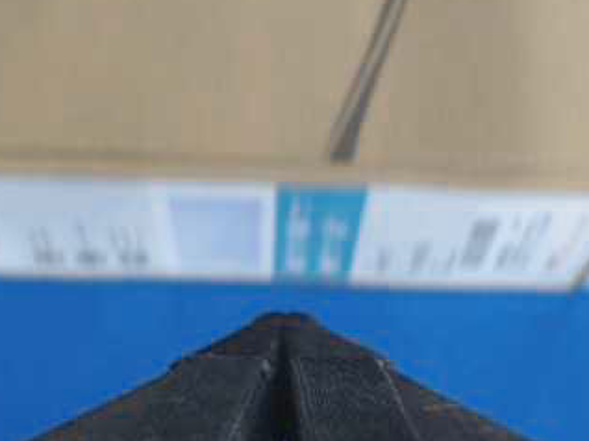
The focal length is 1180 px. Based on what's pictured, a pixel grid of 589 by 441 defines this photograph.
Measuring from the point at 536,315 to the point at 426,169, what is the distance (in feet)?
0.28

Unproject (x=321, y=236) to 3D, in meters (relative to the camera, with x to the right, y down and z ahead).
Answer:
(0.007, 0.004, 0.307)

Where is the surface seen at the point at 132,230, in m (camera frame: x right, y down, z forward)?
(-0.042, 0.003, 0.305)

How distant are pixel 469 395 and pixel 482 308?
0.03 meters

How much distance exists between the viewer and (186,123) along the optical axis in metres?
0.28

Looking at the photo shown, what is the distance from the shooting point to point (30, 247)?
0.32 metres

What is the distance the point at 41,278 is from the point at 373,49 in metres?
0.12

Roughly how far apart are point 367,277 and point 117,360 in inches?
2.94

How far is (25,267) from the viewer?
0.33m

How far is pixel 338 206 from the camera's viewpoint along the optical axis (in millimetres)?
288

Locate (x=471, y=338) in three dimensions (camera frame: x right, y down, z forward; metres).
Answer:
(0.051, 0.034, 0.340)

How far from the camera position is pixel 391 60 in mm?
288

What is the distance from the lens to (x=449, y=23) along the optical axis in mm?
292

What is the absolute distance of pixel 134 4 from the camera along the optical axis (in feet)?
0.95

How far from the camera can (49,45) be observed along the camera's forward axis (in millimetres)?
286

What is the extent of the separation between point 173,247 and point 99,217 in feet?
0.09

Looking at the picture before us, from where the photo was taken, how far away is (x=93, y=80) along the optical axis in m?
0.28

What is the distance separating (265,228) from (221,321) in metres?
0.05
